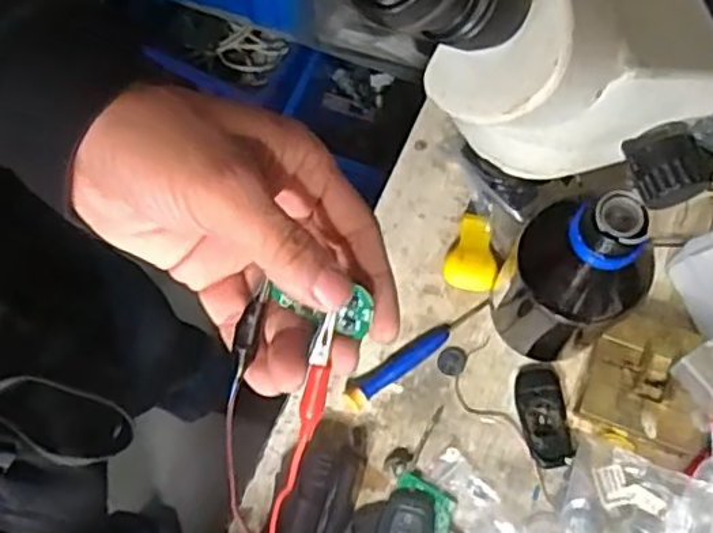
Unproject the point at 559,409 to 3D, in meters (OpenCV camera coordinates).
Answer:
(0.139, 0.098, 0.523)

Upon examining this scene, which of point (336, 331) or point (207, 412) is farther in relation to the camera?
point (207, 412)

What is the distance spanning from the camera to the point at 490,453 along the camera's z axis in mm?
522

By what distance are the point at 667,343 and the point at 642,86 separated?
0.853 feet

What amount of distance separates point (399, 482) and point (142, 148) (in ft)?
1.102

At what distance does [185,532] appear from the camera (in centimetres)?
120.0

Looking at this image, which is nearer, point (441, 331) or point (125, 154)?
point (125, 154)

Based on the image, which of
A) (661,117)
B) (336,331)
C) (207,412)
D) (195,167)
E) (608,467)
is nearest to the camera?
(195,167)

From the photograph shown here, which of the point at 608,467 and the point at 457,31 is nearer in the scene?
the point at 457,31

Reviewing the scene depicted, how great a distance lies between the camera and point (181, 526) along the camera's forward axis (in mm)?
1196

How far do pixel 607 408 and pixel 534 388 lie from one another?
0.050m

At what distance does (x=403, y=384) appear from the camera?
54.0cm

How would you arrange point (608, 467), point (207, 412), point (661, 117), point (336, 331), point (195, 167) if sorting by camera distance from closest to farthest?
1. point (195, 167)
2. point (336, 331)
3. point (661, 117)
4. point (608, 467)
5. point (207, 412)

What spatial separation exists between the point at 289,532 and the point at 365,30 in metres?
0.760

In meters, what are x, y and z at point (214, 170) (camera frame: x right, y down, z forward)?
(-0.047, -0.032, 0.254)

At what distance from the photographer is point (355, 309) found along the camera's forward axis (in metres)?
0.281

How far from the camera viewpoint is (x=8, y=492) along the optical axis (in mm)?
374

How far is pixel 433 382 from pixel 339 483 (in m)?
0.097

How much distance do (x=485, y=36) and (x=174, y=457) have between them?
1.067m

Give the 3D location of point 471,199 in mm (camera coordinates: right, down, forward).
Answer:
(87, -51, 576)

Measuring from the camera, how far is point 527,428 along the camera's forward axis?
1.721 ft

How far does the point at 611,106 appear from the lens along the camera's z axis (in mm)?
315

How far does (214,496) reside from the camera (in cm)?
121.2
